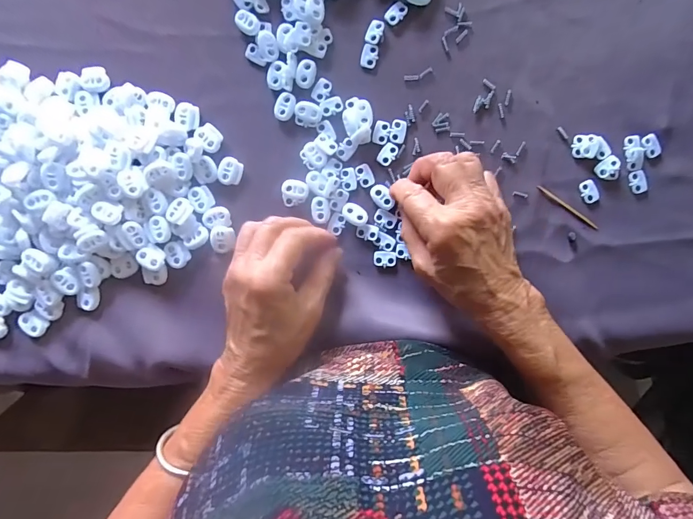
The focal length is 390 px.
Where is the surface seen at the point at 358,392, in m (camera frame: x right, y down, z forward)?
(0.009, 0.088, 0.261)

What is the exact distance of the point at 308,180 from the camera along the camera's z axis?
1.075 feet

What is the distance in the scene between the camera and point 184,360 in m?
0.34

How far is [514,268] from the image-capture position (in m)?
0.27

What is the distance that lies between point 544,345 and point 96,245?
34.9cm

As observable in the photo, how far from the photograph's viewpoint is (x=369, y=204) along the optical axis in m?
0.33

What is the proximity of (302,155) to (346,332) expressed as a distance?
149 mm

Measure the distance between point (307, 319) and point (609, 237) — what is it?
0.840ft

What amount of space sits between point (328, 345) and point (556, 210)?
21.9 centimetres

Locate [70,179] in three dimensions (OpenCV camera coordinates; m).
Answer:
(-0.211, -0.062, 0.326)

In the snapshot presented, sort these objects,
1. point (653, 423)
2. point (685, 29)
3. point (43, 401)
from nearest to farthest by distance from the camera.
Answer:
1. point (685, 29)
2. point (653, 423)
3. point (43, 401)

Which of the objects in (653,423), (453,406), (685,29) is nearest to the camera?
(453,406)

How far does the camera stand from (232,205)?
1.114 feet

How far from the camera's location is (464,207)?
0.834 ft

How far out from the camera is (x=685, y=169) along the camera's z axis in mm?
300

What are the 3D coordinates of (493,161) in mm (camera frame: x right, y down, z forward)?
(123, -82, 315)

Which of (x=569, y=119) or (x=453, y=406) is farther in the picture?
(x=569, y=119)

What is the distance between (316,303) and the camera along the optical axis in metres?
0.29

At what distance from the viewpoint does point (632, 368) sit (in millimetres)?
596

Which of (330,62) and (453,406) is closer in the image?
(453,406)

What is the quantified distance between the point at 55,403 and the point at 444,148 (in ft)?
2.50

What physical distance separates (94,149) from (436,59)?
10.97 inches

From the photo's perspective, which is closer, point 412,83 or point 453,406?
point 453,406
